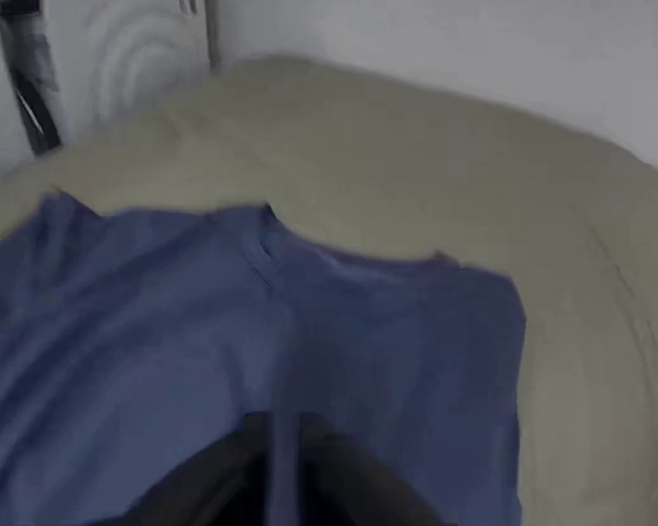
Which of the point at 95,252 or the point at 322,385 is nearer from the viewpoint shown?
the point at 322,385

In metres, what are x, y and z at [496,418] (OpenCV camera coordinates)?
(0.117, 0.105, 0.218)

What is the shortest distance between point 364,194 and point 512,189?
22.1cm

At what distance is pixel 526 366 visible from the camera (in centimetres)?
24.9

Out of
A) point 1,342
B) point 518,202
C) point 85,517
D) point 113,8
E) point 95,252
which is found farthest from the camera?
point 113,8

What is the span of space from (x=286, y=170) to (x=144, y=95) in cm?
60.3

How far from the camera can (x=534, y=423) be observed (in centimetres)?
21.5

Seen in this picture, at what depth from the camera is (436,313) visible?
27.9cm

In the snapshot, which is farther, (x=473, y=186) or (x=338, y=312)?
(x=473, y=186)

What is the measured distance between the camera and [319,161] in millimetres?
449

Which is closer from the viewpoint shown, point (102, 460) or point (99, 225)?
point (102, 460)

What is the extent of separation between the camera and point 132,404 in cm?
19.8

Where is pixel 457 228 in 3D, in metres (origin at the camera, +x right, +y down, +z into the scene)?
(0.137, -0.037, 0.369)

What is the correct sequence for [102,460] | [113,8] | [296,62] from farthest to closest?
[296,62]
[113,8]
[102,460]

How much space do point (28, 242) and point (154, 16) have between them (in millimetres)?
735

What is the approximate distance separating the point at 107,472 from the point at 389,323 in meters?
0.220

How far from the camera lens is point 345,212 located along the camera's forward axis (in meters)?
0.372

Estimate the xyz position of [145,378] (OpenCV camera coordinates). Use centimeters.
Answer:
(-12.2, 7.8, 21.4)

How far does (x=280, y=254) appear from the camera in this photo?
31.6 cm

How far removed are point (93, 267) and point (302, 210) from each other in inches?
8.38

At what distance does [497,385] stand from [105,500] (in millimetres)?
269

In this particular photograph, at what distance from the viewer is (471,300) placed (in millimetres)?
293

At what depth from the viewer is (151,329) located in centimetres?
24.1
